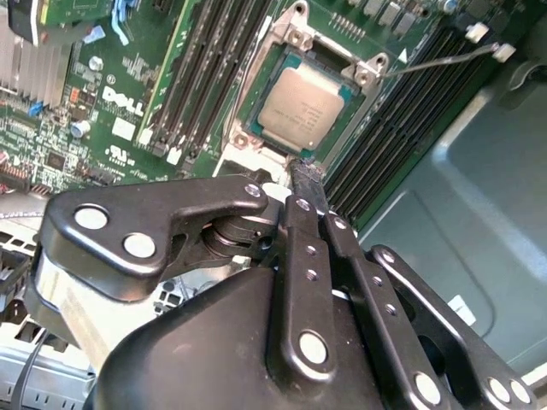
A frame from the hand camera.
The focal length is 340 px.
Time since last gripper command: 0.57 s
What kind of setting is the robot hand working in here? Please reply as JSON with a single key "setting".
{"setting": "inside an open computer case, over a green circuit board"}
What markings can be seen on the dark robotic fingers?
The black fingers are dotted with round, silvery fasteners or discs.
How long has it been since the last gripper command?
0.57 s
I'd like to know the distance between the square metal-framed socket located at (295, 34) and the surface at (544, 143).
0.136 m
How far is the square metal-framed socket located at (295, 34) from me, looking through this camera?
0.187 m
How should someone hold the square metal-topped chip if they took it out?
Gently by its edges, avoiding the underside.
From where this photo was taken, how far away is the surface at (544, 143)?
0.159 m
